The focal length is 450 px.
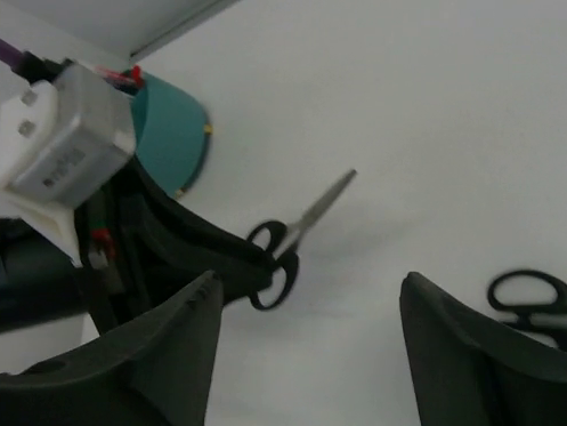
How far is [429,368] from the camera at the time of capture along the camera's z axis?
0.363ft

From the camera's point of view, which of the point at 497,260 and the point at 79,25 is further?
the point at 79,25

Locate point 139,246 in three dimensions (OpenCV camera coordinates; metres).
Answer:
(-0.066, 0.015, 0.213)

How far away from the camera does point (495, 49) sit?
339mm

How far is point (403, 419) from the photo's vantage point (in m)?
0.33

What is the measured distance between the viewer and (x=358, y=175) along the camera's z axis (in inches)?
15.99

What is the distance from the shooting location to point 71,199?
0.585 feet

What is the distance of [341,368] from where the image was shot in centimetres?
37.9

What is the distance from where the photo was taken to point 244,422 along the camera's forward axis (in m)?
0.44

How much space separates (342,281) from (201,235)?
0.17 metres

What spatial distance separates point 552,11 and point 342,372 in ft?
1.07

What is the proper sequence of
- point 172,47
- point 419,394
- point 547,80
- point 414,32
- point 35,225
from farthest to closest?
point 172,47, point 414,32, point 547,80, point 35,225, point 419,394

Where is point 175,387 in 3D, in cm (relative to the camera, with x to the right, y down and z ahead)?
(-2.4, 3.9, 10.1)

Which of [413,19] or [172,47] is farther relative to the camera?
[172,47]

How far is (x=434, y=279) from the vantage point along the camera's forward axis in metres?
0.34

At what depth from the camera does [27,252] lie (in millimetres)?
217

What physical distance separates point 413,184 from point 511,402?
1.033 feet

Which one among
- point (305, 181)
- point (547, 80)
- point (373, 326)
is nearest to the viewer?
point (547, 80)

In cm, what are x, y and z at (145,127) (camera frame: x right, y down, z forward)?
(-14.9, -9.3, 49.9)

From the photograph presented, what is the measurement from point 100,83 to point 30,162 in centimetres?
4.0

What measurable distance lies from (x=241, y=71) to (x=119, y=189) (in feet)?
1.21

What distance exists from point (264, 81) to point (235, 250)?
0.978 feet

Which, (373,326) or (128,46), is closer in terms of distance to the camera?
(373,326)
